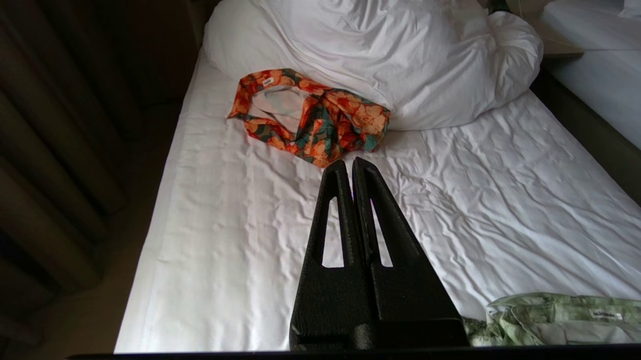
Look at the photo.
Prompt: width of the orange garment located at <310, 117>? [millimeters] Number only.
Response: 205

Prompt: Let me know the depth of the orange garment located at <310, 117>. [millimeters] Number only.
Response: 819

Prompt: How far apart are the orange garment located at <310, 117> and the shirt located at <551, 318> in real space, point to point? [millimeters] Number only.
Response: 648

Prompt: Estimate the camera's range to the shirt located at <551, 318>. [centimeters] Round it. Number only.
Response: 57

